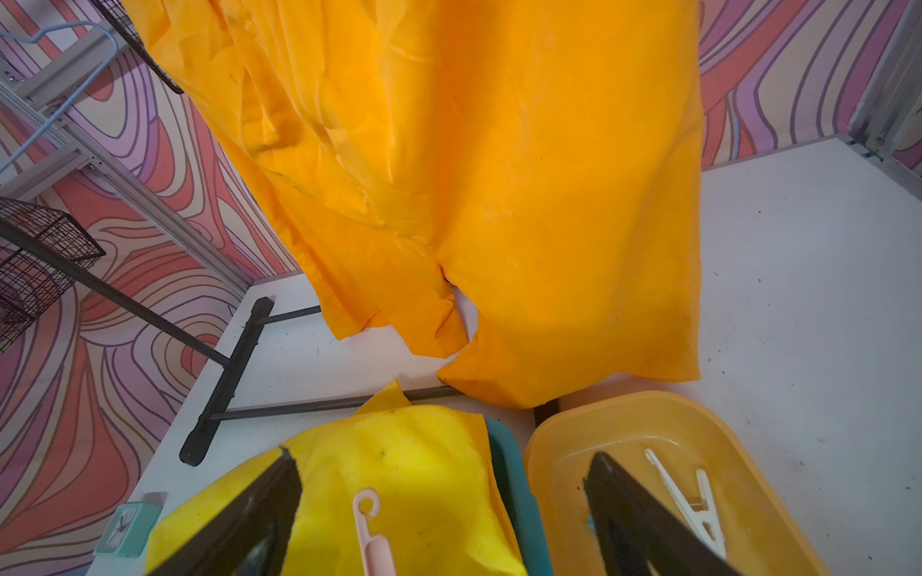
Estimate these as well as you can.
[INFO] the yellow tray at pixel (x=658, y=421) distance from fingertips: 12 inches
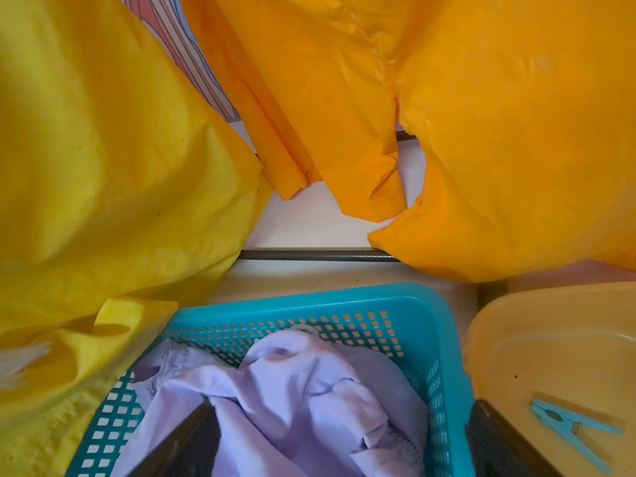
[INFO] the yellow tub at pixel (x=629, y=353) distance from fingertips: 11 inches
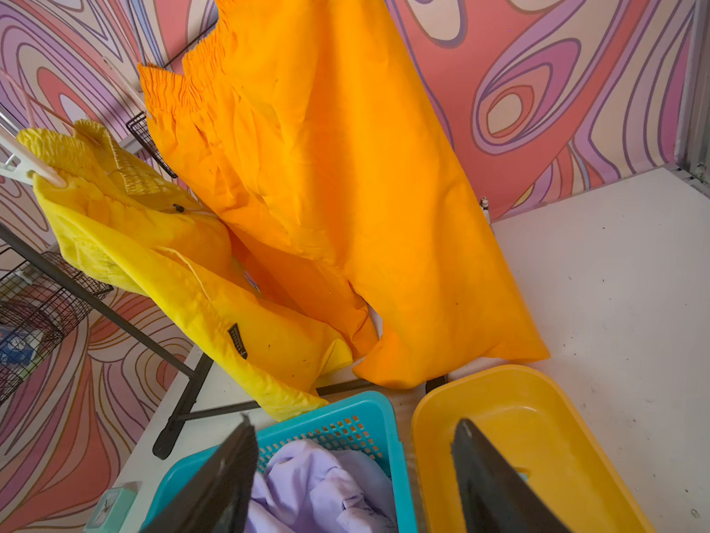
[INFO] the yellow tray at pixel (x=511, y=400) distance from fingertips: 14 inches
